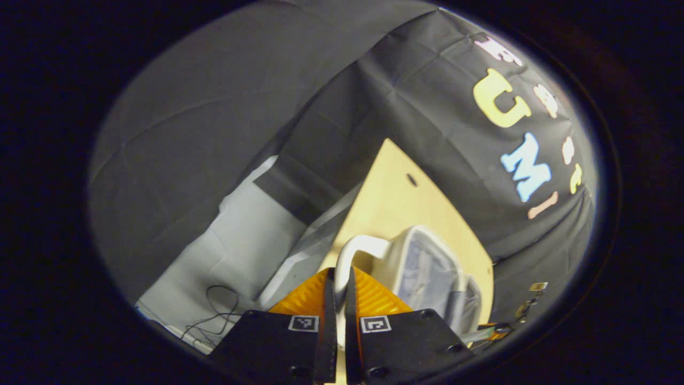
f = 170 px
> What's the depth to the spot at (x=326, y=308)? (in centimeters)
7.7 centimeters
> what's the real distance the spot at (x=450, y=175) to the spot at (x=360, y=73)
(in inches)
31.8 inches
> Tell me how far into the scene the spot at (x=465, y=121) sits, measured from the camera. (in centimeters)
62.5 centimeters
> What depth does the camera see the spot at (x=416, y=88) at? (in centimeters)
63.7 centimeters
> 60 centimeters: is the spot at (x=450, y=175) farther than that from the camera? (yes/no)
yes
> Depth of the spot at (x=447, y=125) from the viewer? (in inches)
26.9 inches
